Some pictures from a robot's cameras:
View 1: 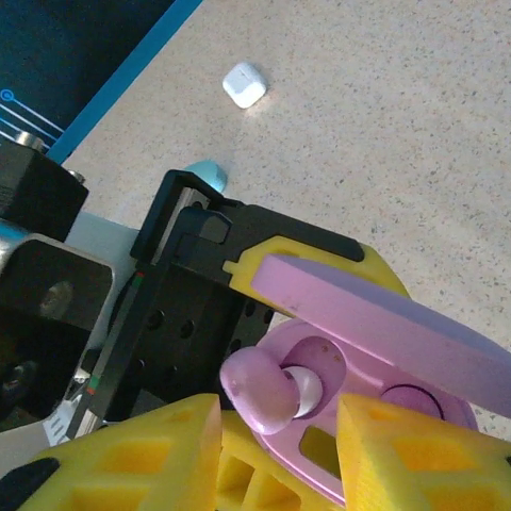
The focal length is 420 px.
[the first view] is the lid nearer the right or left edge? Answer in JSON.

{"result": "right"}

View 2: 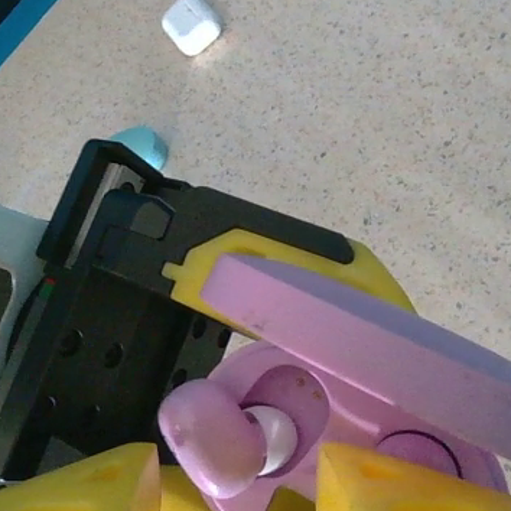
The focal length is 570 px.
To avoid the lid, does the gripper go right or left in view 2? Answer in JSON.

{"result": "left"}

